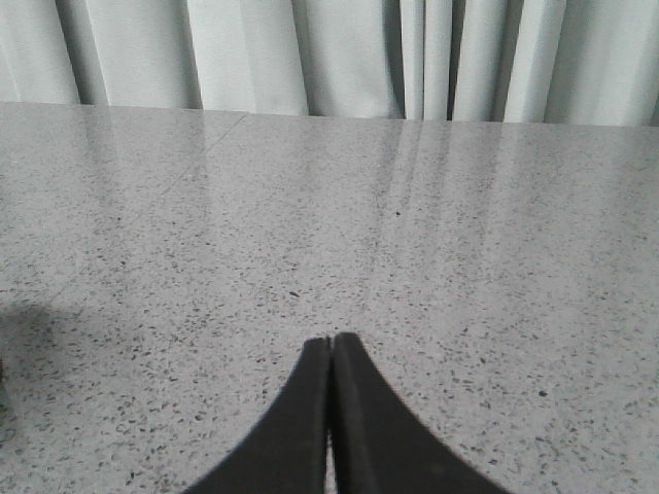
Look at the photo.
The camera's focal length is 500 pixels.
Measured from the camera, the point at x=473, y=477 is 6.3 centimeters away.
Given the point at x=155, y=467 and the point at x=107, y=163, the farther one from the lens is the point at x=107, y=163.
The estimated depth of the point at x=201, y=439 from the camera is 18.7 centimeters.
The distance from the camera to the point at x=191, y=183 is 40.7 centimeters.
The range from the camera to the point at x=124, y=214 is 35.5 centimeters.
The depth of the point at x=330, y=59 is 61.3 centimeters.
